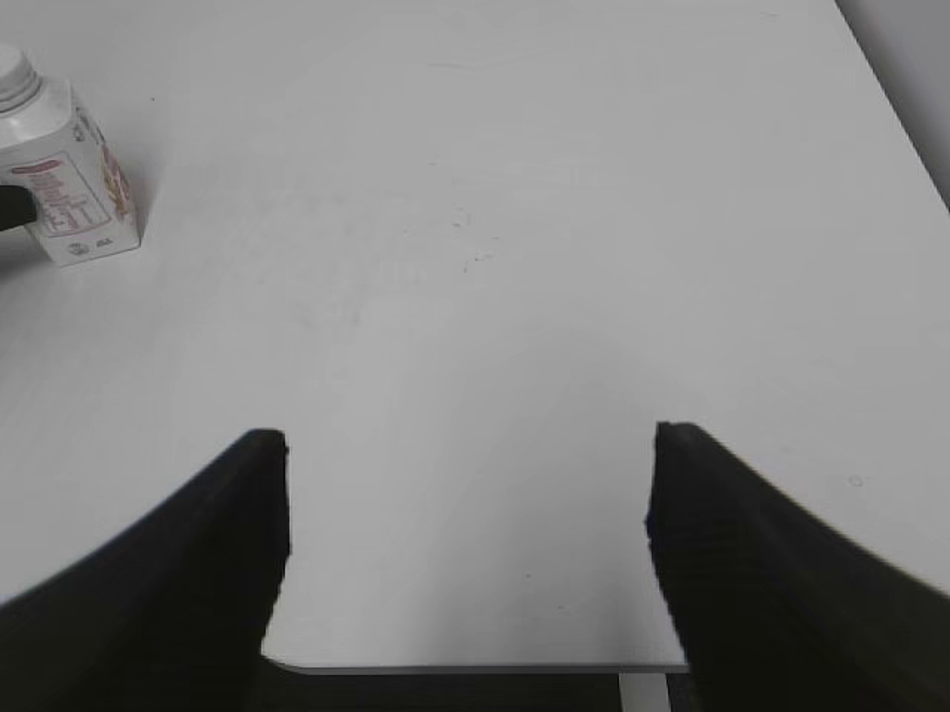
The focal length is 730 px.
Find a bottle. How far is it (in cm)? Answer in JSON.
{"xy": [60, 178], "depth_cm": 39.2}
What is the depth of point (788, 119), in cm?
52.9
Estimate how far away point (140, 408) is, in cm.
39.3
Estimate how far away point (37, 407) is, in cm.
39.4
